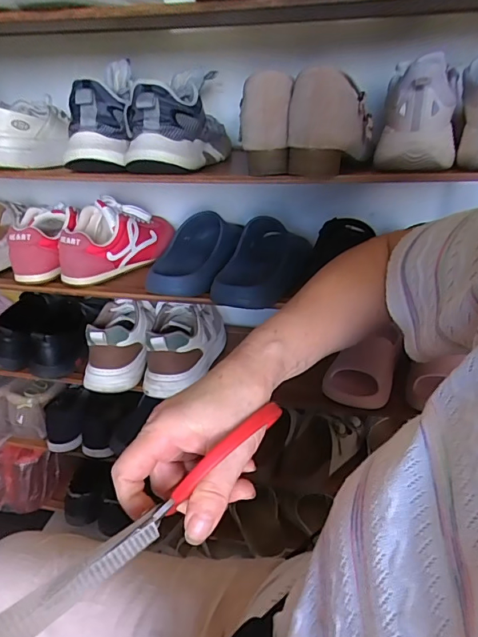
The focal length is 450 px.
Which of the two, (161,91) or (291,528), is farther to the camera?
(291,528)

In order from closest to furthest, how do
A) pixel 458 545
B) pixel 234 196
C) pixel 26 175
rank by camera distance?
pixel 458 545
pixel 26 175
pixel 234 196

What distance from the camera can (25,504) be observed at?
0.943 metres

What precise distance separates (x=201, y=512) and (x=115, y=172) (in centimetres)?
45.9

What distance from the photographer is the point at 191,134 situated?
1.888 feet

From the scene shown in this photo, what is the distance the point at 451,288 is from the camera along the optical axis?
11.42 inches

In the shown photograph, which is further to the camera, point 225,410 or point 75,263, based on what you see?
point 75,263

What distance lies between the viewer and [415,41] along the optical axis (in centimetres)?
69.4

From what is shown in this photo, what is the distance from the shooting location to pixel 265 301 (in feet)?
1.979

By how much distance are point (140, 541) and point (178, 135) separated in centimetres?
46.2

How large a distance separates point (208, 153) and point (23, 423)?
0.622m

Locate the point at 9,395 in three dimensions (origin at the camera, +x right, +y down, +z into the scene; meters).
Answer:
(-0.448, 0.150, 0.881)

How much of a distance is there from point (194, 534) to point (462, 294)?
21.3 centimetres

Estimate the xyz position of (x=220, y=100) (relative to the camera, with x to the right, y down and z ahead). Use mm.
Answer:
(-29, -347, 719)

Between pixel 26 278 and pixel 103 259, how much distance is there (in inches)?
5.00

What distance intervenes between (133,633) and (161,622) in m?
0.026

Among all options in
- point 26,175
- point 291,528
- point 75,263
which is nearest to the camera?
point 26,175

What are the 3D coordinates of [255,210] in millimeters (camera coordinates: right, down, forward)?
(29, -193, 811)

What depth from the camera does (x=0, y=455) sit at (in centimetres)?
91.7

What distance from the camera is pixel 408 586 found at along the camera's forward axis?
0.199 m

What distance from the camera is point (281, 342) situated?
1.008 feet

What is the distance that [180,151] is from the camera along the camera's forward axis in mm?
557

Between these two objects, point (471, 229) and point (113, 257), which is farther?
point (113, 257)
